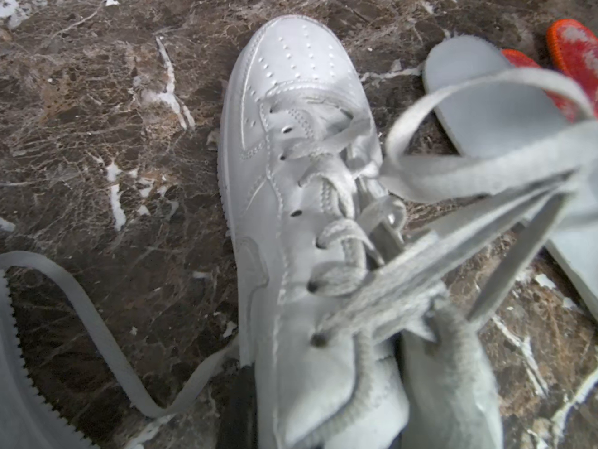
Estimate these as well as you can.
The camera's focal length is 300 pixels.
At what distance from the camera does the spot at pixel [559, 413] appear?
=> about 21.4 cm
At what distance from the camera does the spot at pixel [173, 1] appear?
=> about 20.6 cm
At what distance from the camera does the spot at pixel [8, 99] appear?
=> about 16.0 cm
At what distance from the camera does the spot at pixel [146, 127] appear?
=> about 18.1 cm
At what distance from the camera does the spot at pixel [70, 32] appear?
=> about 17.9 cm
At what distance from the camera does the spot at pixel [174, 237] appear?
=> about 17.1 cm
